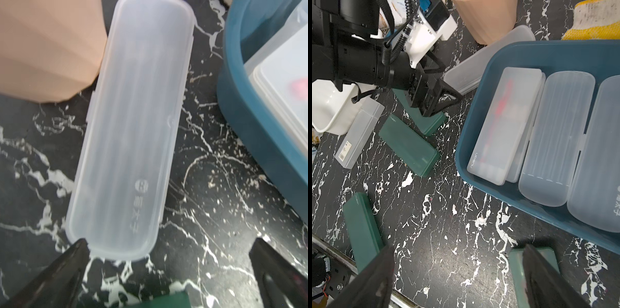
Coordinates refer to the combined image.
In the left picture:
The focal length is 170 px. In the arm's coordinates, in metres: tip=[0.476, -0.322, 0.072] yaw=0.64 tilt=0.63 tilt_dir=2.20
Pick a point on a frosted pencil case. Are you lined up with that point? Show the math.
Frosted pencil case: at (133, 127)
Going straight down, the gripper lands at: (171, 223)
Error right in the image: about -0.034 m
Error up in the image: about 0.078 m
Image right, in the arm's axes = (cos(yaw), sin(yaw)) = (cos(0.64), sin(0.64)) = (0.802, 0.597)
Image up, in the arm's axes = (-sin(yaw), cos(yaw)) = (-0.597, 0.802)
Move = error right * image right + error up * image up = -0.034 * (0.802, 0.597) + 0.078 * (-0.597, 0.802) = (-0.074, 0.042) m
Target = tip + move = (0.476, -0.322) + (-0.074, 0.042) = (0.402, -0.280) m
Length of the move = sqrt((-0.074)^2 + 0.042^2) = 0.085 m
Lined up (within 0.02 m)? 0.085 >= 0.02, so no
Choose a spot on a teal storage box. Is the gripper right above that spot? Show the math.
Teal storage box: at (245, 106)
Going straight down, the gripper lands at: (171, 223)
Error right in the image: about 0.038 m
Error up in the image: about 0.070 m
Image right, in the arm's axes = (cos(yaw), sin(yaw)) = (cos(0.64), sin(0.64)) = (0.802, 0.597)
Image up, in the arm's axes = (-sin(yaw), cos(yaw)) = (-0.597, 0.802)
Move = error right * image right + error up * image up = 0.038 * (0.802, 0.597) + 0.070 * (-0.597, 0.802) = (-0.011, 0.079) m
Target = tip + move = (0.476, -0.322) + (-0.011, 0.079) = (0.465, -0.243) m
Length of the move = sqrt((-0.011)^2 + 0.079^2) = 0.080 m
Lined up (within 0.02 m)? 0.080 >= 0.02, so no
